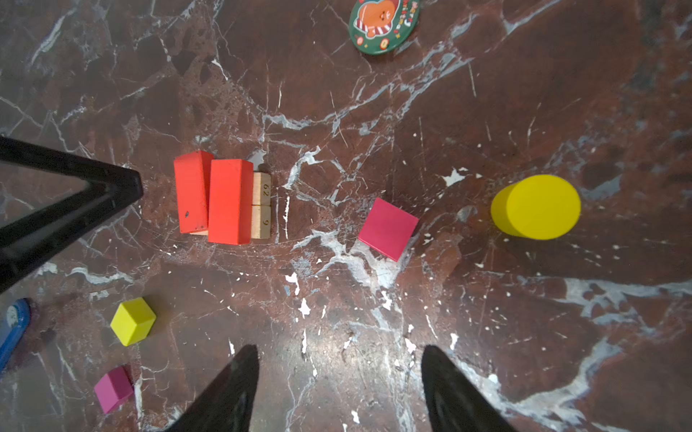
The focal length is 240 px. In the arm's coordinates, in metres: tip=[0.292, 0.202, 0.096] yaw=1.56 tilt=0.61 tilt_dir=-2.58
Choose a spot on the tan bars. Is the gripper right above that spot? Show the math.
Tan bars: at (260, 205)
Spot straight below the gripper: (377, 296)
Error right in the image ~ -0.091 m
Error up in the image ~ 0.063 m
Image right, in the arm's axes = (cos(yaw), sin(yaw)) = (cos(1.56), sin(1.56)) = (0.011, 1.000)
Image up, in the arm's axes = (-sin(yaw), cos(yaw)) = (-1.000, 0.011)
Move = error right * image right + error up * image up = -0.091 * (0.011, 1.000) + 0.063 * (-1.000, 0.011) = (-0.064, -0.090) m
Goal = tip + move = (0.292, 0.202) + (-0.064, -0.090) = (0.228, 0.112) m
Length of the move = sqrt((-0.064)**2 + (-0.090)**2) = 0.110 m
Lined up (within 0.02 m)? 0.110 >= 0.02, so no
